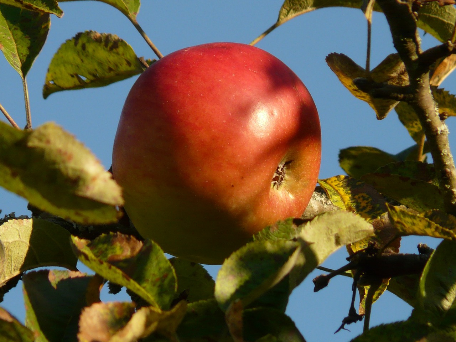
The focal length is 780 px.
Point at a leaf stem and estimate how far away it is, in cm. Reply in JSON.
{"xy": [27, 104], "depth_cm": 33.8}
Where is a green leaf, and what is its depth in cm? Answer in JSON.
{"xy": [130, 265], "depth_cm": 23.2}
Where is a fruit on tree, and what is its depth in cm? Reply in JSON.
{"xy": [216, 148], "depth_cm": 27.3}
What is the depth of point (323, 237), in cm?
23.6
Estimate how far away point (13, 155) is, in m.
0.20
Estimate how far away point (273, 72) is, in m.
0.29
